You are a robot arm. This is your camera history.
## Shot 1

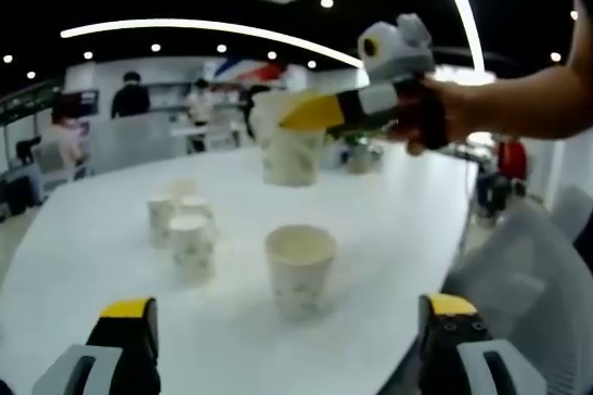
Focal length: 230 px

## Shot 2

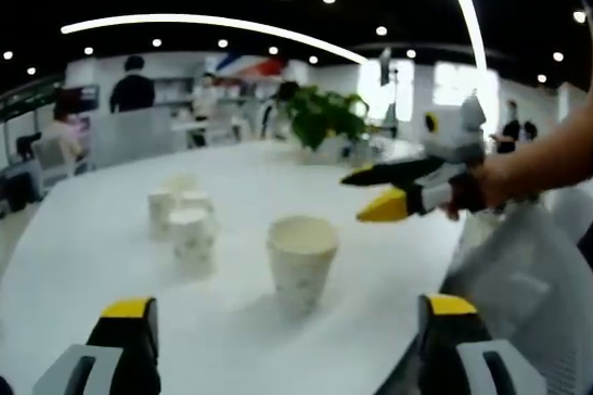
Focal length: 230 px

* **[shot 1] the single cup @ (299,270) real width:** 5.8cm
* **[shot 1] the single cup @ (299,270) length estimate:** 8.9cm
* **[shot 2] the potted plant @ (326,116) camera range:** 76.8cm
